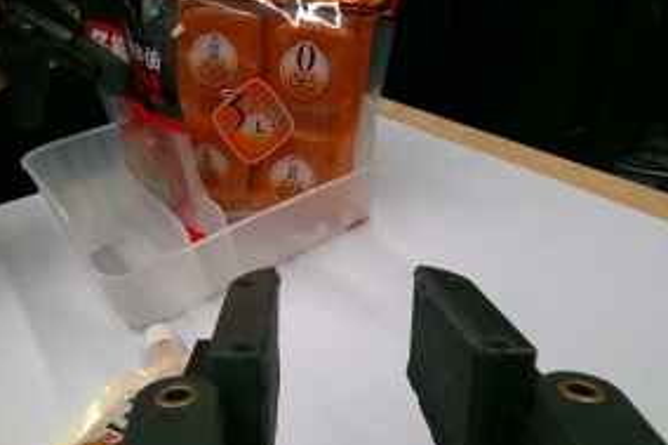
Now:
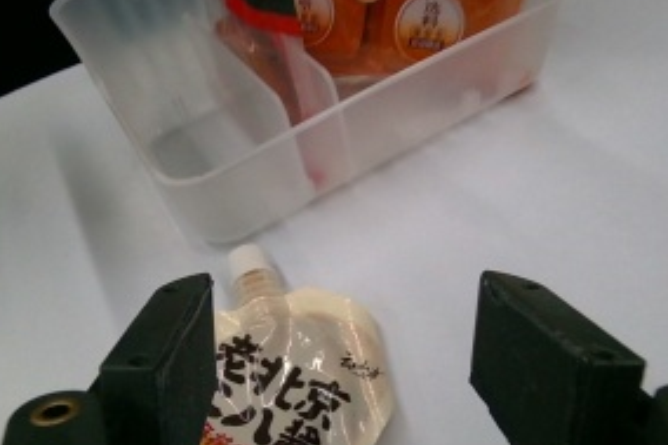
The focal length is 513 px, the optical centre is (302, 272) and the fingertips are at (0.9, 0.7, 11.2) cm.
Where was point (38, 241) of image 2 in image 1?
out of view
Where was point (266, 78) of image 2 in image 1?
[175, 211]
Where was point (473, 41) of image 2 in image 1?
[317, 190]
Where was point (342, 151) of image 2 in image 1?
[230, 260]
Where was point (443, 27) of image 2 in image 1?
[301, 180]
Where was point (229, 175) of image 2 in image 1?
[149, 274]
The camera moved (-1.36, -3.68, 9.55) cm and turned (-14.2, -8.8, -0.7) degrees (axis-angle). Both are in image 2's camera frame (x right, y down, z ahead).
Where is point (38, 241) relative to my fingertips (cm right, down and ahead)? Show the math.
In image 1: out of view, so can't triangulate
Depth by eye ≈ 28.8 cm
Right of the camera = (x - centre x) * depth / focal length = (38 - 302) * 28.8 / 513 = -14.8 cm
Down from the camera = (y - centre y) * depth / focal length = (241 - 272) * 28.8 / 513 = -1.7 cm
From the fingertips = (right, down, depth) - fingertips = (-14.8, -1.7, 28.8) - (0.9, 0.7, 11.2) = (-15.7, -2.4, 17.6) cm
Between the fingers? no
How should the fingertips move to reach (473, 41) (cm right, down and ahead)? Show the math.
In image 1: (317, 190)
Lens distortion: small
Without the rotation = (317, 190) rotated by (14.2, 8.8, 0.7) degrees = (403, 49)
Disparity in x = 403 - 473 = -70 px
Pixels from centre = 403 - 302 = 101 px
Depth = (focal length * move right - pixels from centre * move ahead) / disparity = (513 * (-1.36) - 101 * 9.55) / (-70) = (-697.68 - 964.55) / (-70) = -1662.23 / (-70) = 23.7 cm
Right of the camera ≈ 8.0 cm
Down from the camera ≈ -10.8 cm
From the fingertips = (right, down, depth) - fingertips = (8.0, -10.8, 23.7) - (0.9, 0.7, 11.2) = (7.1, -11.5, 12.5) cm
Between the fingers? no
